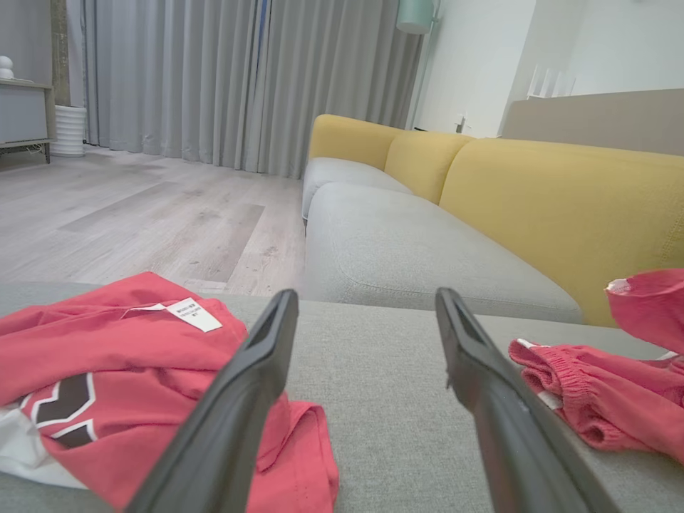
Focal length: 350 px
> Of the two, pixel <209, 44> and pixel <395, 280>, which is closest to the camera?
Pixel <395, 280>
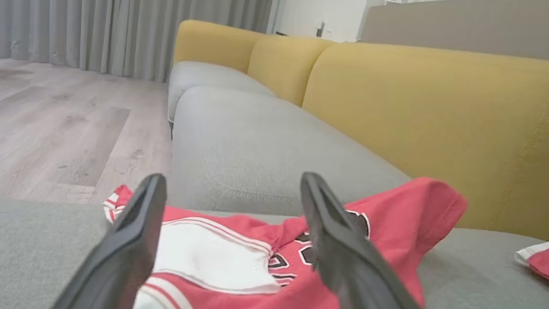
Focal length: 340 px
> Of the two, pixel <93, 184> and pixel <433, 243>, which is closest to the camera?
Pixel <433, 243>
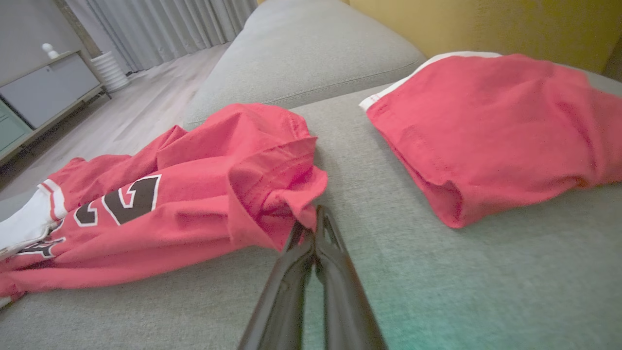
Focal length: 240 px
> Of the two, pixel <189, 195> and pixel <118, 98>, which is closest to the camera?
Pixel <189, 195>
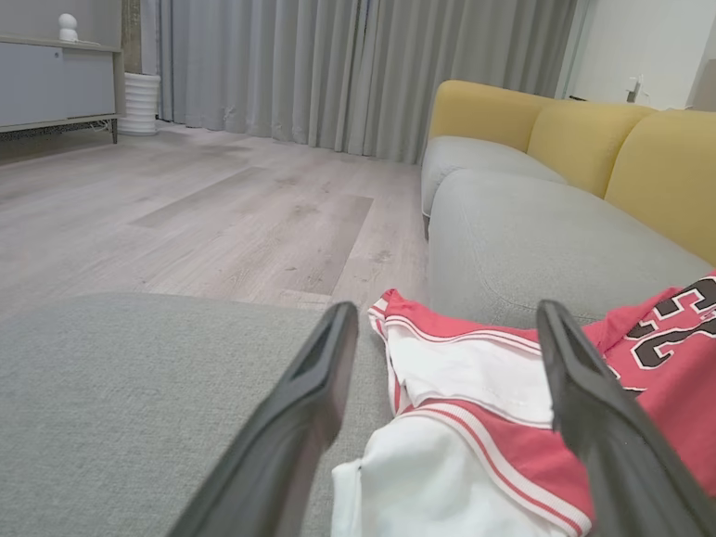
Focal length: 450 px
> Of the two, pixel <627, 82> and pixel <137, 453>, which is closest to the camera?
Pixel <137, 453>
